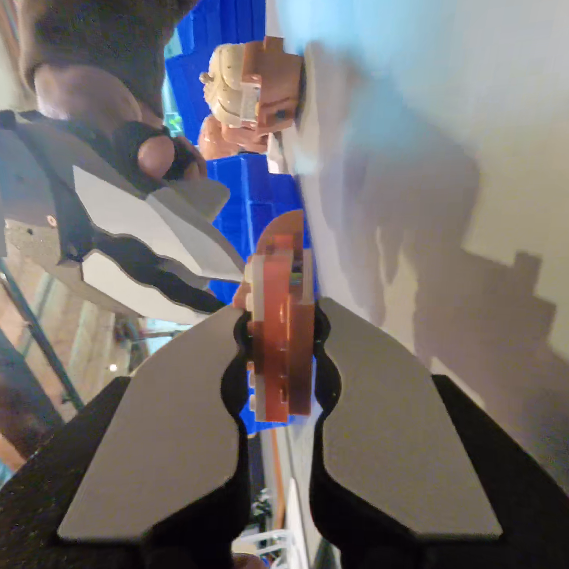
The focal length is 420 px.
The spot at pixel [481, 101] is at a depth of 12.7 cm.
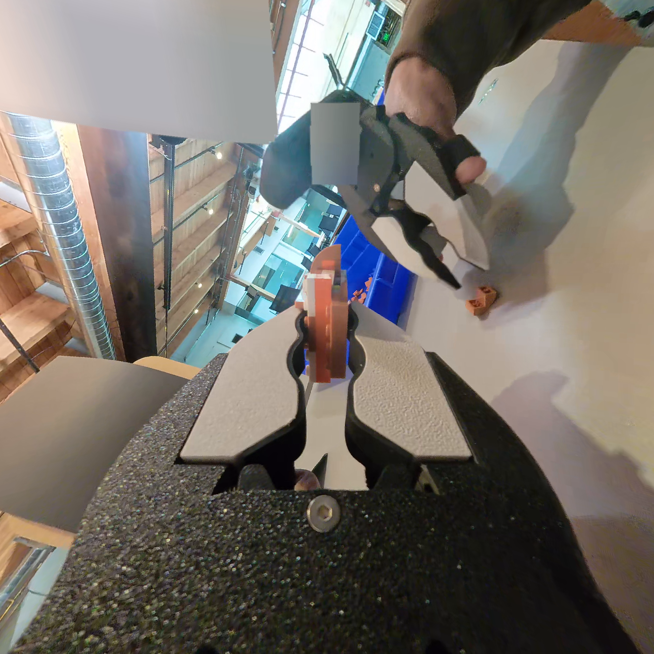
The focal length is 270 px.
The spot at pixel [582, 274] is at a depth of 15.2 cm.
